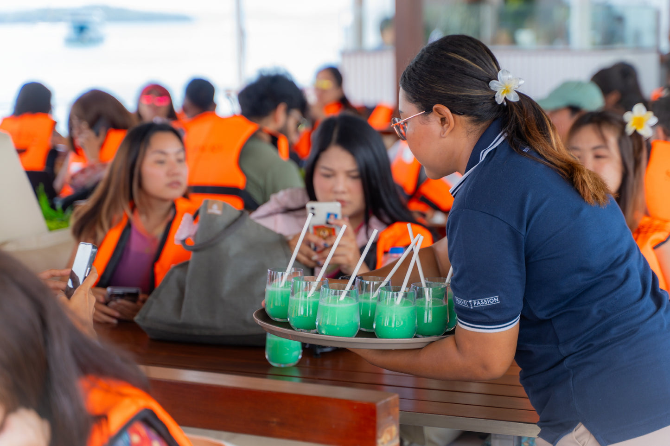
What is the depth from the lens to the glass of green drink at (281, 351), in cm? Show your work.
Opposite edges: (265, 349), (302, 349)
True size across the view ≈ 7.7 cm
Size in pixels = 302 − 265 = 37 px
Focal length ≈ 1590 px
Depth = focal length × true size / size in pixels = 1590 × 7.7 / 37 = 330.9 cm
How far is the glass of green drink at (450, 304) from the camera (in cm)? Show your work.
Opposite edges: (430, 276), (451, 330)
True size across the view ≈ 11.2 cm
Size in pixels = √((451 − 430)² + (330 − 276)²) = 58 px
Depth = focal length × true size / size in pixels = 1590 × 11.2 / 58 = 307.0 cm
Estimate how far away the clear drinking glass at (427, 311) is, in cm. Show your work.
Opposite edges: (427, 280), (428, 336)
True size across the view ≈ 10.7 cm
Size in pixels = √((428 − 427)² + (336 − 280)²) = 56 px
Depth = focal length × true size / size in pixels = 1590 × 10.7 / 56 = 303.8 cm
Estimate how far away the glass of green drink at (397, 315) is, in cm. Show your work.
Opposite edges: (395, 286), (395, 338)
True size across the view ≈ 9.9 cm
Size in pixels = 338 − 286 = 52 px
Depth = focal length × true size / size in pixels = 1590 × 9.9 / 52 = 302.7 cm
